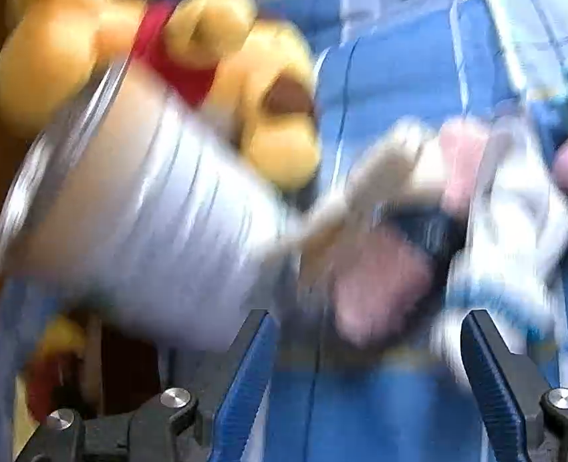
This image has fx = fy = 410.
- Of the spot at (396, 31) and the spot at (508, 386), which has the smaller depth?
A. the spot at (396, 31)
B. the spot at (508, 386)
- B. the spot at (508, 386)
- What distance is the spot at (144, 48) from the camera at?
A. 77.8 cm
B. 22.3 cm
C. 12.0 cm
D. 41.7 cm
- B. 22.3 cm
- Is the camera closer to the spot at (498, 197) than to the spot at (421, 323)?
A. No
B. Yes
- B. Yes
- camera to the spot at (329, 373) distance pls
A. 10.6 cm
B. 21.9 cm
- B. 21.9 cm
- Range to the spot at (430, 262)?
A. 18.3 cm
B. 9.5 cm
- A. 18.3 cm
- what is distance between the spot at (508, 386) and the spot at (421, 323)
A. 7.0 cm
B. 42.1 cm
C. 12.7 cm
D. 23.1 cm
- C. 12.7 cm
